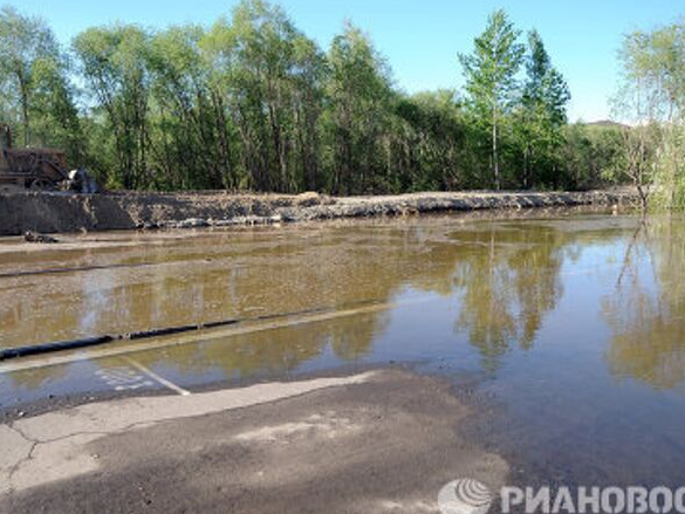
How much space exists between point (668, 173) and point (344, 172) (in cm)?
2750

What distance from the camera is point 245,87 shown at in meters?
38.5

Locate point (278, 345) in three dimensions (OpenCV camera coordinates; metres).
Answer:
(-0.85, 1.16, 7.21)

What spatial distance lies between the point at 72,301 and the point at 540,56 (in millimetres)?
45725

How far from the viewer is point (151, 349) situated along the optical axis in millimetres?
7145

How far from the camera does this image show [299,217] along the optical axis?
29.1 m

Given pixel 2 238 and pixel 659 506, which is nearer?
pixel 659 506

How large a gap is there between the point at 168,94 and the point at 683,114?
31.3 m

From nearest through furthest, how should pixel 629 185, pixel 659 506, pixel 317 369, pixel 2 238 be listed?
pixel 659 506 → pixel 317 369 → pixel 2 238 → pixel 629 185

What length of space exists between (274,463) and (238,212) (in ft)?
83.4

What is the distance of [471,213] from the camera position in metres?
34.7

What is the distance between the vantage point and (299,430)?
15.2ft

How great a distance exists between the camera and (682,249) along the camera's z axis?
51.9 feet

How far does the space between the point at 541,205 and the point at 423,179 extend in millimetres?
13898

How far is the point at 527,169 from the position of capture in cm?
5004

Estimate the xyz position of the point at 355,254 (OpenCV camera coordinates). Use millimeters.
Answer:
(357, -69, 15934)

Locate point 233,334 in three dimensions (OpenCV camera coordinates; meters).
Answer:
(-1.54, 1.09, 7.77)

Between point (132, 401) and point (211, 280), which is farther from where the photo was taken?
point (211, 280)

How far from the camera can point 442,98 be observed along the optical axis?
51.3 m

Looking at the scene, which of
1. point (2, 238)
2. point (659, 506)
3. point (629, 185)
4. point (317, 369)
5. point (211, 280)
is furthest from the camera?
point (629, 185)

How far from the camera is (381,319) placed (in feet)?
28.3

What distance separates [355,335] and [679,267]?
29.7 ft
